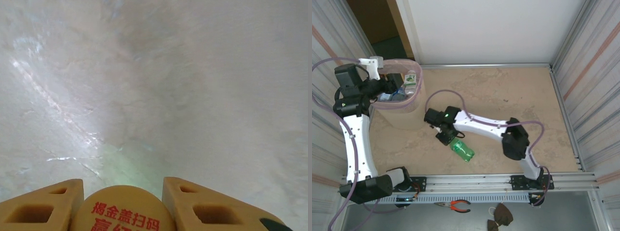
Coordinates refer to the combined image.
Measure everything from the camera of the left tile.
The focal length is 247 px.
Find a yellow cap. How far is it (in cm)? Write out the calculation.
Location: (123, 222)
Edges: (73, 219), (171, 219)
Size in the image = 171 - 73 = 98 px
True size ≈ 2.9 cm
Depth = focal length × true size / size in the image = 247 × 2.9 / 98 = 7.3 cm
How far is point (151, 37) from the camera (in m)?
0.17
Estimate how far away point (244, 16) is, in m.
0.16
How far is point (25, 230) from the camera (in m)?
0.06
